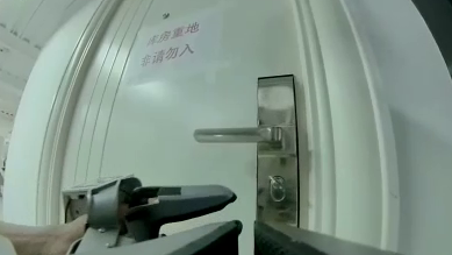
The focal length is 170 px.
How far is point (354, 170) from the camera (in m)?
0.212
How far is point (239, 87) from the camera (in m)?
0.338
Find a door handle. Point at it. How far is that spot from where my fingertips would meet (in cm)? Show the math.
Where the fingertips would meet: pixel (236, 221), depth ≈ 10.7 cm
Door handle: pixel (271, 135), depth ≈ 23.7 cm
Forward = object depth - fingertip depth = 23.7 - 10.7 = 13.0 cm
Right of the fingertips ≈ 4.0 cm
Down from the fingertips ≈ -5.8 cm
Straight-line distance = √(forward² + right² + down²) = √(13.0² + 4.0² + (-5.8)²) = 14.8 cm
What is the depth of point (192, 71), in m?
0.381
